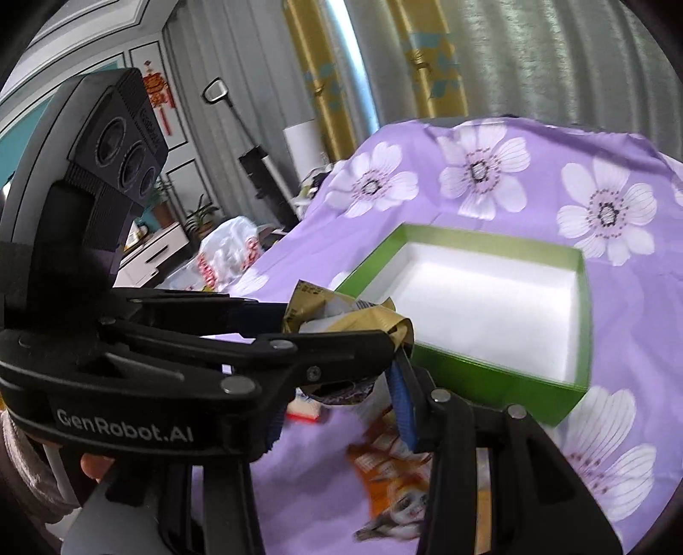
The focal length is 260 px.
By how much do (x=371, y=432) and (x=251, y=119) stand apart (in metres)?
1.74

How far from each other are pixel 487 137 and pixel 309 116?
3.409 ft

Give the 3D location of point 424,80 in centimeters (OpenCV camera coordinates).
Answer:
(29.2, -70.9, 70.8)

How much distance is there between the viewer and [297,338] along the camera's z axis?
0.249 feet

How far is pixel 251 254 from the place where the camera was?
83.2 cm

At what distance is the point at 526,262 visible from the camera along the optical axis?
0.923 feet

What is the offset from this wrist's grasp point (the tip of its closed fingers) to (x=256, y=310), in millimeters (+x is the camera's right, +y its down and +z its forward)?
(-44, -21, -5)

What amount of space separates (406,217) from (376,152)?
23.2cm

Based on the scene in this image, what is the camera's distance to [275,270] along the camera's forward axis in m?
0.50

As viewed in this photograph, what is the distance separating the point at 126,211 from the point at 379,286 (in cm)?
31.5

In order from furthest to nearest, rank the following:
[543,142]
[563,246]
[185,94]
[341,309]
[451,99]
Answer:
[185,94], [451,99], [543,142], [563,246], [341,309]

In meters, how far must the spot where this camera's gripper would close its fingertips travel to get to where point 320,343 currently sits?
0.05

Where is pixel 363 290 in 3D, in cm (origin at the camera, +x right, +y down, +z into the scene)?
(2.7, 1.5, 33.2)

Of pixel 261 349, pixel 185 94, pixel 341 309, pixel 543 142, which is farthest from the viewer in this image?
pixel 185 94

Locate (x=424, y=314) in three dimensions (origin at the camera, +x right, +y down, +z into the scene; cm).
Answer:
(10.4, 4.5, 32.0)

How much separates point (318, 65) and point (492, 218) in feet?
3.45

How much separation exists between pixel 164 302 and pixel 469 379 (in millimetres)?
217

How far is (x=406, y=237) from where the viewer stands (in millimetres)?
390

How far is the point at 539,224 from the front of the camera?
1.313 ft

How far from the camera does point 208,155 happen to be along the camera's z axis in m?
1.88

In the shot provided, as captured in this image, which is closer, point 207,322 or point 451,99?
point 207,322

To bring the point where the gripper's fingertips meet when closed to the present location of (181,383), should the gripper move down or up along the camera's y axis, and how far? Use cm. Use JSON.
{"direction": "up", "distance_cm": 1.7}

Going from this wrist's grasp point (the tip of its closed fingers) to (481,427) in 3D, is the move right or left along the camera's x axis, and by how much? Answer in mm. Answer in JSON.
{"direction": "right", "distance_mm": 41}

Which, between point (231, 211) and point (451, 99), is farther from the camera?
point (231, 211)

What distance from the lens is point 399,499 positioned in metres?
0.13

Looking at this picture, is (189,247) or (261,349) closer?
(261,349)

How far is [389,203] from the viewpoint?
61.2 cm
